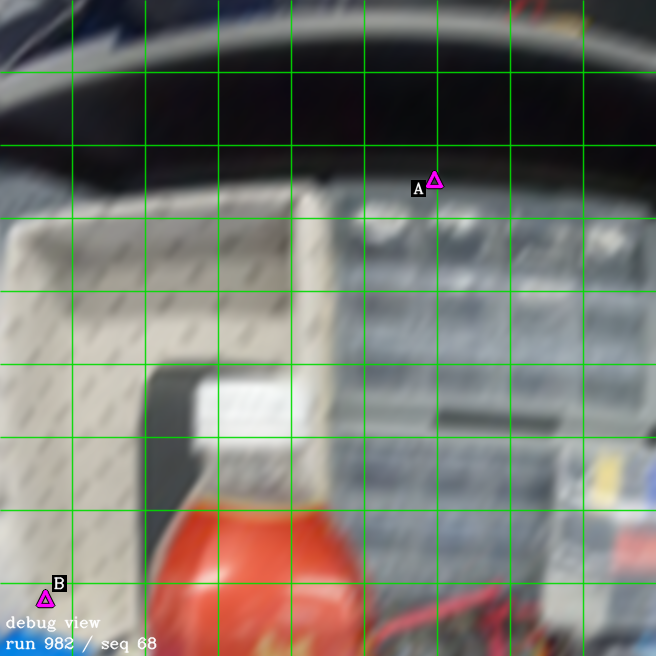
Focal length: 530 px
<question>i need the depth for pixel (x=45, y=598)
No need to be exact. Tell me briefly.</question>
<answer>Roughly 37 centimeters from the viewpoint.</answer>
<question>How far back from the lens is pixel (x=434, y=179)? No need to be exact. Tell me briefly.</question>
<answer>Depth: 57 centimeters.</answer>
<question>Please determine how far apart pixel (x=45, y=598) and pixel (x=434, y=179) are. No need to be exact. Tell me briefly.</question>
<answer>Roughly 57 centimeters in a straight line.</answer>
